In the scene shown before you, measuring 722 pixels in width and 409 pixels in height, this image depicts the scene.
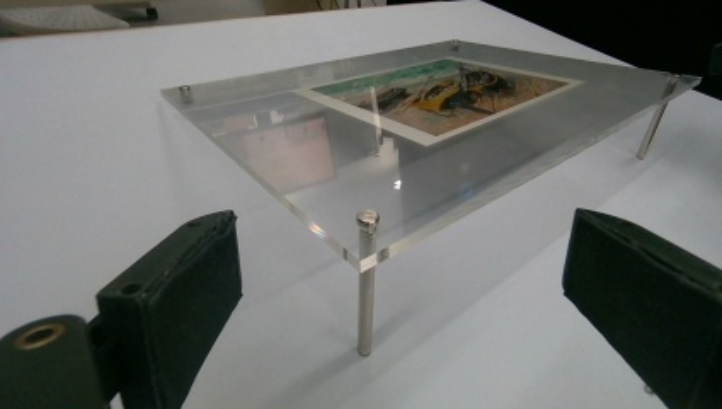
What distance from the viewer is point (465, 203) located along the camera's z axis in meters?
0.141

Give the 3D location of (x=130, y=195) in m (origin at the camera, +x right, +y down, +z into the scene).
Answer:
(-0.130, -0.006, 0.206)

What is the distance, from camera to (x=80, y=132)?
24.0cm

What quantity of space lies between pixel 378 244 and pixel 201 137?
0.183 meters

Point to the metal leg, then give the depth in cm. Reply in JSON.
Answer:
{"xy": [366, 283], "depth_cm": 14.0}

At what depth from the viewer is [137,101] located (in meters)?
0.273

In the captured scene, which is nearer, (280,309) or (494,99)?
(280,309)

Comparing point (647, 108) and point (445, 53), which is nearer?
point (647, 108)

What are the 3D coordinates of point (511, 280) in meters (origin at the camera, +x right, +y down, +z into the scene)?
(0.081, 0.040, 0.198)

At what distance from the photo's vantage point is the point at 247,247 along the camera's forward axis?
0.191 m

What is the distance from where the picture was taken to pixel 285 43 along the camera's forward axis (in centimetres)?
38.3

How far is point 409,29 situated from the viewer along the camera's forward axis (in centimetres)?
45.7

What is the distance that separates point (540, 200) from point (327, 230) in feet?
0.594

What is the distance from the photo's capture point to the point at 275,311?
0.550ft

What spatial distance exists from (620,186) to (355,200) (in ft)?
0.774

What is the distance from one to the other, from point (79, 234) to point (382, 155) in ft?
0.512

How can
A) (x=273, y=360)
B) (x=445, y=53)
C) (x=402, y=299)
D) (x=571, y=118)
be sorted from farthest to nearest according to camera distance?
(x=445, y=53) > (x=571, y=118) > (x=402, y=299) > (x=273, y=360)

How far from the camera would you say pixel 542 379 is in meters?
0.159
